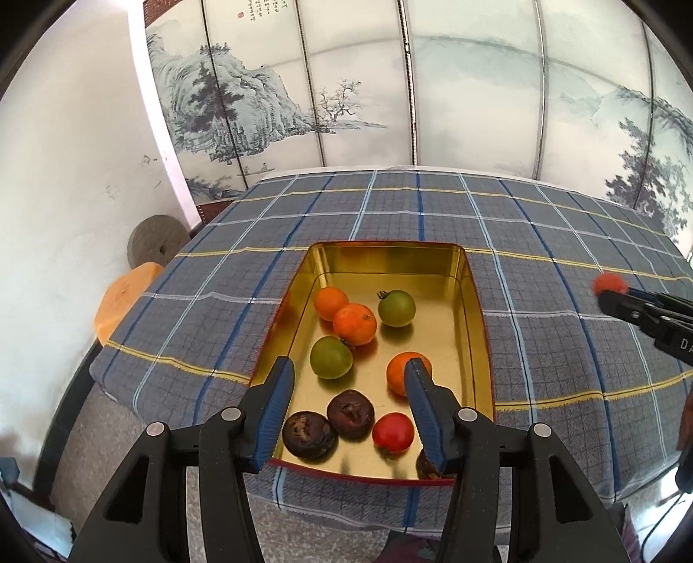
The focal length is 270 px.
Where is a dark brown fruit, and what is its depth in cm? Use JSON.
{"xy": [350, 411], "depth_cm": 18.4}
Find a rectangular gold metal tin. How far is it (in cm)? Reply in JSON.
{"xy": [446, 331], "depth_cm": 25.4}
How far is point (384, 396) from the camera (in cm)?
21.5
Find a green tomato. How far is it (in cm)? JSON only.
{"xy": [395, 307], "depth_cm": 24.7}
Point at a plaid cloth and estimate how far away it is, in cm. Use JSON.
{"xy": [167, 348], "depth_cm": 27.6}
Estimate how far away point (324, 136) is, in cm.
107.7
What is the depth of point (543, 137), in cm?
64.7
